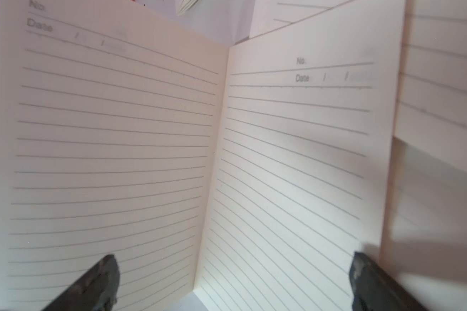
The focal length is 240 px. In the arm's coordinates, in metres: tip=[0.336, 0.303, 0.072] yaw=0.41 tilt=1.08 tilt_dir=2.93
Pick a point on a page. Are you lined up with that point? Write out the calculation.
Page: at (108, 82)
Where the gripper would land if lowered vertically: (321, 242)
Gap right in the picture ≈ -0.072 m
Gap up in the picture ≈ 0.079 m
Picture right, in the arm's axes = (cos(yaw), sin(yaw)) = (cos(0.41), sin(0.41)) = (0.917, 0.399)
Picture up, in the arm's axes = (-sin(yaw), cos(yaw)) = (-0.399, 0.917)
Move = gap right * picture right + gap up * picture up = -0.072 * (0.917, 0.399) + 0.079 * (-0.399, 0.917) = (-0.098, 0.044) m
Target = tip + move = (0.336, 0.303) + (-0.098, 0.044) = (0.238, 0.347) m
Distance to move = sqrt((-0.098)^2 + 0.044^2) = 0.107 m
Lined up (within 0.02 m)? 0.107 >= 0.02, so no
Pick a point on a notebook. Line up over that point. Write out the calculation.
Notebook: at (179, 153)
Where the gripper would land if lowered vertically: (321, 242)
Gap right in the picture ≈ -0.094 m
Gap up in the picture ≈ 0.041 m
Picture right, in the arm's axes = (cos(yaw), sin(yaw)) = (cos(0.41), sin(0.41)) = (0.917, 0.399)
Picture up, in the arm's axes = (-sin(yaw), cos(yaw)) = (-0.399, 0.917)
Move = gap right * picture right + gap up * picture up = -0.094 * (0.917, 0.399) + 0.041 * (-0.399, 0.917) = (-0.103, 0.000) m
Target = tip + move = (0.336, 0.303) + (-0.103, 0.000) = (0.233, 0.303) m
Distance to move = sqrt((-0.103)^2 + 0.000^2) = 0.103 m
Lined up already (within 0.02 m)? 0.103 >= 0.02, so no
